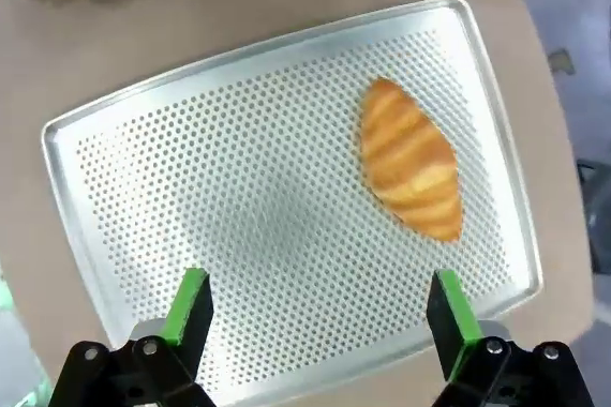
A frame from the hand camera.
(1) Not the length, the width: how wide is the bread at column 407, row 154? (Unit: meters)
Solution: 0.068 m
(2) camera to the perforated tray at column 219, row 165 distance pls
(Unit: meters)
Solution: 0.312 m
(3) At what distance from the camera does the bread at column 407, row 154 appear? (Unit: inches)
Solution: 11.1 in
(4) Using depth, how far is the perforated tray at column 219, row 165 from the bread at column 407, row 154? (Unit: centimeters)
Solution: 15.1 cm
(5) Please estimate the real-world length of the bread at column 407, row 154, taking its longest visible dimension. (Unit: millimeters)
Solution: 122 mm
